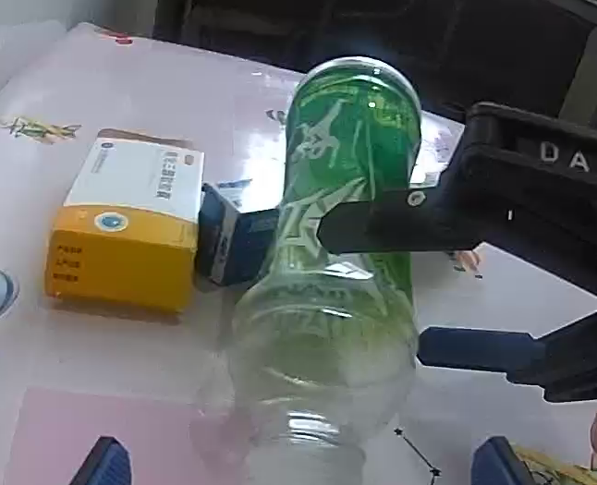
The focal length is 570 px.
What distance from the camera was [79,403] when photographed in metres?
0.204

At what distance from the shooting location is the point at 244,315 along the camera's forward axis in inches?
7.57

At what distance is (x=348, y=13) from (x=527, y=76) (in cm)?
52.9

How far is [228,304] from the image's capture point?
27.8 centimetres

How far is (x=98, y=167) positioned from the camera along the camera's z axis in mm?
302

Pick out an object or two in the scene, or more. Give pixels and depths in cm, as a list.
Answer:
- yellow box (127, 230): 25.6 cm
- green-labelled plastic bottle (340, 276): 18.8 cm

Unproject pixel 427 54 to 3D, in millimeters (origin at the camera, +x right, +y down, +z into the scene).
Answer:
(354, -526, 1495)

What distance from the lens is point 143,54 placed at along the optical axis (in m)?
0.603

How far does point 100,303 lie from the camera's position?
25.5 cm

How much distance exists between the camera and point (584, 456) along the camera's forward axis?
23.9 cm

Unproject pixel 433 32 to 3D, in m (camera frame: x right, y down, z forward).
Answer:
(0.367, -0.582, 1.459)

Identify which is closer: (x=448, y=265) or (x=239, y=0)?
(x=448, y=265)

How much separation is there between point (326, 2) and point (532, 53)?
0.585 m

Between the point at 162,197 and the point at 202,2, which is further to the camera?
the point at 202,2

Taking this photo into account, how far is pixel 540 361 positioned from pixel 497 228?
0.102 metres

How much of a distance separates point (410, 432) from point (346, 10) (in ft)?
4.663

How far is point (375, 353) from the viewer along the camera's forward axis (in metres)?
0.182

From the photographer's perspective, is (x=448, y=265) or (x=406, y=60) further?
(x=406, y=60)
